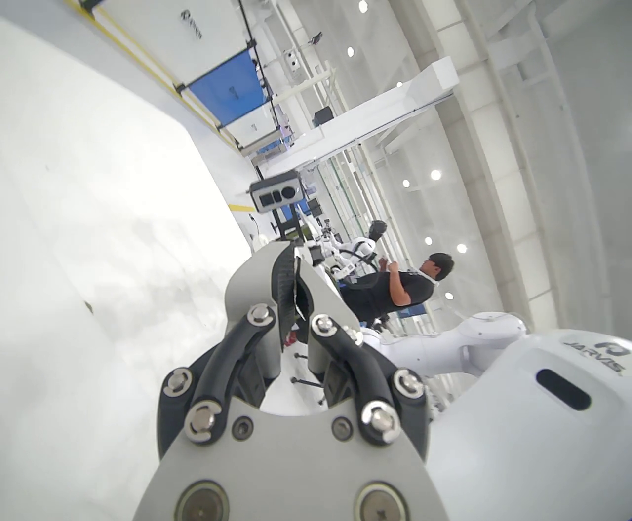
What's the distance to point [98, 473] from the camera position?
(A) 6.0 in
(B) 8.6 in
A
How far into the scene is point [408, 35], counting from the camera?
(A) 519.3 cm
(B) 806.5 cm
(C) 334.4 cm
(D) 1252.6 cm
C
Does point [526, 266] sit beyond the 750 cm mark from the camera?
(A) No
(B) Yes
A
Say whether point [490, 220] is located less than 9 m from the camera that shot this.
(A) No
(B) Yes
B
